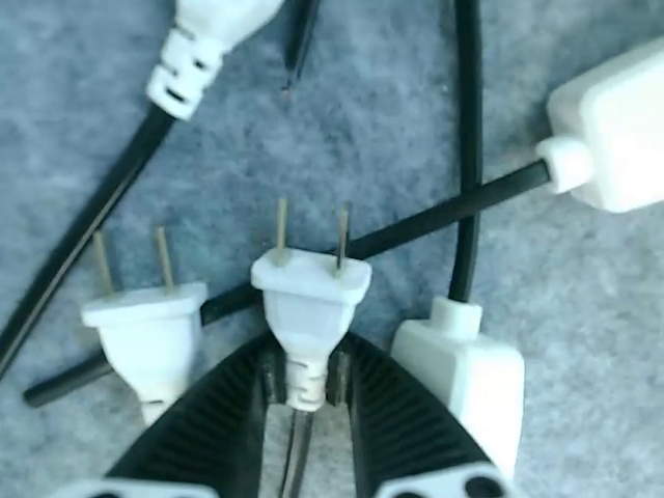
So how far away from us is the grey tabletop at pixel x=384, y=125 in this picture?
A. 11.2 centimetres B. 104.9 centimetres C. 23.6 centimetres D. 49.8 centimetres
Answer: A
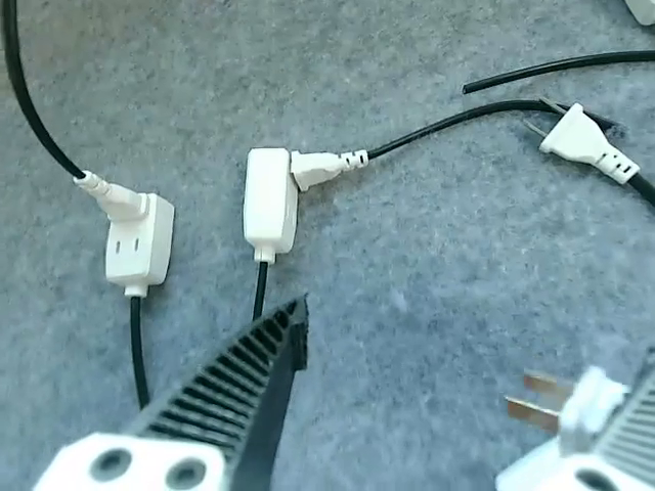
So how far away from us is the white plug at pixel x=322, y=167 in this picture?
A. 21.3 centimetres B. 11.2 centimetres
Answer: A
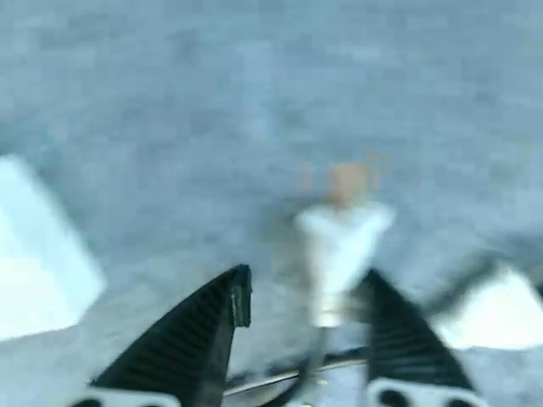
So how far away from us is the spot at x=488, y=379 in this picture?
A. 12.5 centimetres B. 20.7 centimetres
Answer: A
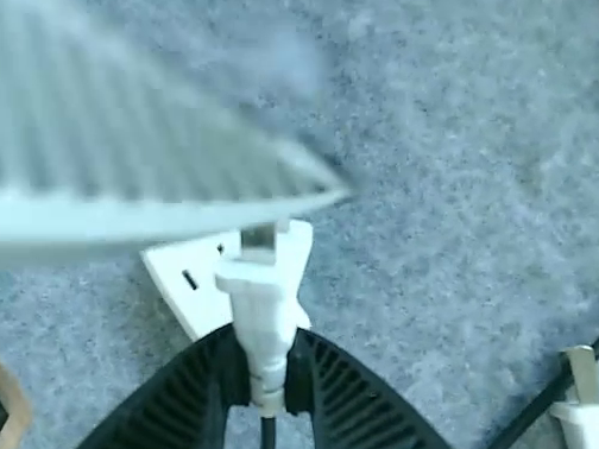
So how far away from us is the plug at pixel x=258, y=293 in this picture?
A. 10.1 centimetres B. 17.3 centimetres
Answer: A
